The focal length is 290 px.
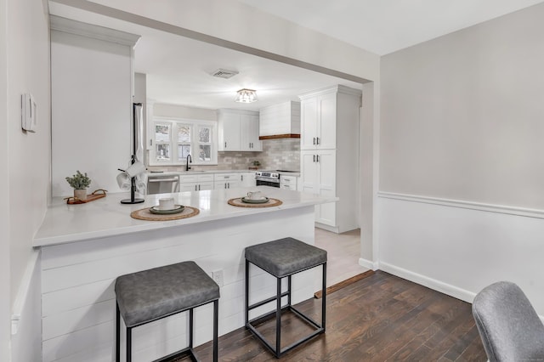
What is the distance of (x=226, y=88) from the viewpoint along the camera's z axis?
4367 millimetres

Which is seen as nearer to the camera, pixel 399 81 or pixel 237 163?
pixel 399 81

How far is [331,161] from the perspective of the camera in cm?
460

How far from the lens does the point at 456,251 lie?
2.58 meters

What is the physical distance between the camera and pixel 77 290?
4.90 ft

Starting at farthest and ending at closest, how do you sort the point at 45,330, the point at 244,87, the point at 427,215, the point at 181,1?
the point at 244,87
the point at 427,215
the point at 181,1
the point at 45,330

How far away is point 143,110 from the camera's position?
126 inches

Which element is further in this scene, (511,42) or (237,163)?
(237,163)

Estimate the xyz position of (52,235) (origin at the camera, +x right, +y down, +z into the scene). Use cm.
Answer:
(-94, 24, 124)

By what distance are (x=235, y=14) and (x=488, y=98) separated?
209cm

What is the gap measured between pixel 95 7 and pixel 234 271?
5.96 ft

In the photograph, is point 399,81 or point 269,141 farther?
point 269,141

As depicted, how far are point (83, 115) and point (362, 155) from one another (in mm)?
2729

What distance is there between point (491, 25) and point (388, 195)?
1.68 metres

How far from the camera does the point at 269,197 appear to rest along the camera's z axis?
2.42m

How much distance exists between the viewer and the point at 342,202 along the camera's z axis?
185 inches

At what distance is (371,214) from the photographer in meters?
3.16

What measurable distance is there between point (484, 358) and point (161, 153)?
558 cm

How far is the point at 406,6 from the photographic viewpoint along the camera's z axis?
212cm

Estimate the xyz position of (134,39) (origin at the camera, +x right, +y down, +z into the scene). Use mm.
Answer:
(-1225, -1263, 2576)

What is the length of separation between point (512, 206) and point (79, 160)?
351 centimetres

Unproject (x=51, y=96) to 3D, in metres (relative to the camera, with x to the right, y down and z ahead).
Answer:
(-1.76, -0.68, 2.31)

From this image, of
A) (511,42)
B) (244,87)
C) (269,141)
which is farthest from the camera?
(269,141)
